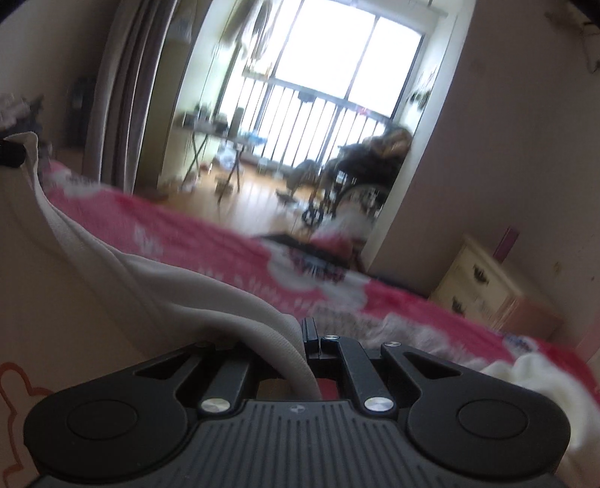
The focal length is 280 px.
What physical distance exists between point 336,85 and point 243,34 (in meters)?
1.155

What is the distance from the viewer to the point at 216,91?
75.90 inches

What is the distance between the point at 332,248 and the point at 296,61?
84.75 inches

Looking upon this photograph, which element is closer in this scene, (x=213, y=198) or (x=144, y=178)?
(x=144, y=178)

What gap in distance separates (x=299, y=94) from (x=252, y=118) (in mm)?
550

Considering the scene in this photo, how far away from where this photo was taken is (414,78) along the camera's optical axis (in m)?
2.298

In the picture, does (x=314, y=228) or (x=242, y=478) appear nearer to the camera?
(x=242, y=478)

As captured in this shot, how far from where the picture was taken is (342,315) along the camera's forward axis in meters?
0.385

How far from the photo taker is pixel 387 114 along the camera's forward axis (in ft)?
8.331

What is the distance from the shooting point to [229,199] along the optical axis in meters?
2.061

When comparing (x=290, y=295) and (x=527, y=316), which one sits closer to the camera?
(x=290, y=295)

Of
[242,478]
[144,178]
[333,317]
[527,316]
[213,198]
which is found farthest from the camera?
[213,198]

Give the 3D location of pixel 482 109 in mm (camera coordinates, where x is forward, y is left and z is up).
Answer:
(1016, -911, 731)

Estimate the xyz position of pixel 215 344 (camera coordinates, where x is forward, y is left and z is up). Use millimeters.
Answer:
(88, 28, -29)

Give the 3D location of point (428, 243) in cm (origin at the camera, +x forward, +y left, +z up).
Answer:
(131.5, -66.0, 7.1)

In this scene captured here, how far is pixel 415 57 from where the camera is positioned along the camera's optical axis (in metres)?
2.210

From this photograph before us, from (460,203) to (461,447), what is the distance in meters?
1.434

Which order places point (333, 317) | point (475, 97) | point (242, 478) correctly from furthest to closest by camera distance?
point (475, 97), point (333, 317), point (242, 478)

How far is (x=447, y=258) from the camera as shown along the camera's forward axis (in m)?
1.306

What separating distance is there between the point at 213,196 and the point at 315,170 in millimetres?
800

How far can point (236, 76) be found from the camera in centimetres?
204.2

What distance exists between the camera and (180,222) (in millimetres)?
466

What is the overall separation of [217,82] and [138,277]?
2.336 m
